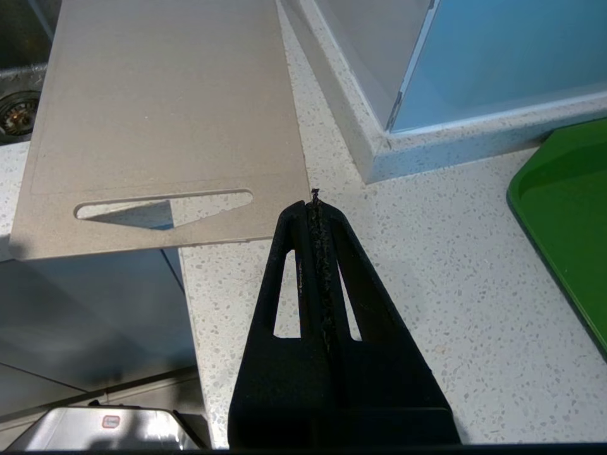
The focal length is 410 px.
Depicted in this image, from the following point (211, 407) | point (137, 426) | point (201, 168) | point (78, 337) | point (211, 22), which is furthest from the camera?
point (137, 426)

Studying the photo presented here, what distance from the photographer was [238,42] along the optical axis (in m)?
0.444

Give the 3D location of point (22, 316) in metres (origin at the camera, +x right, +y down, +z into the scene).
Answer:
(-0.355, 0.112, 0.489)

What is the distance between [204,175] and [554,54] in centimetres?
29.0

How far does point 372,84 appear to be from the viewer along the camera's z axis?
1.105ft

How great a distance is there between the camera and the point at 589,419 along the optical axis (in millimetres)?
294

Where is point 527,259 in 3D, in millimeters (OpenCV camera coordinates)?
(183, 26, 350)

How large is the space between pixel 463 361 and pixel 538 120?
21.7cm

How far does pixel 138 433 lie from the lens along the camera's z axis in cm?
80.7

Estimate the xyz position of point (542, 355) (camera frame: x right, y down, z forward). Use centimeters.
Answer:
(17.5, 9.4, 31.3)

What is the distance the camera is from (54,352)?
0.638 metres

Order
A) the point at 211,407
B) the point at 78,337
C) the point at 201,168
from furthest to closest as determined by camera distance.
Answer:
1. the point at 78,337
2. the point at 201,168
3. the point at 211,407

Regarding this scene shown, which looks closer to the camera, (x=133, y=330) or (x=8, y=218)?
(x=8, y=218)

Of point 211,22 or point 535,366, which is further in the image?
point 211,22

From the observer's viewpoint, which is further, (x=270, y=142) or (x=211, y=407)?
(x=270, y=142)

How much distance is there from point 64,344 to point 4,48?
51.4 centimetres

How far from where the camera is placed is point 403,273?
0.334 meters

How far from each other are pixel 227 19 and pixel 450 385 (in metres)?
0.429

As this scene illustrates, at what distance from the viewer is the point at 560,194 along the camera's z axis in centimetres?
38.1

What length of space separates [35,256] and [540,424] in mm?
394

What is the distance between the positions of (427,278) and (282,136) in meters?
0.180

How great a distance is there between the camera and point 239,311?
12.24 inches

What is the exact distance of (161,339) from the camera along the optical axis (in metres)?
0.721
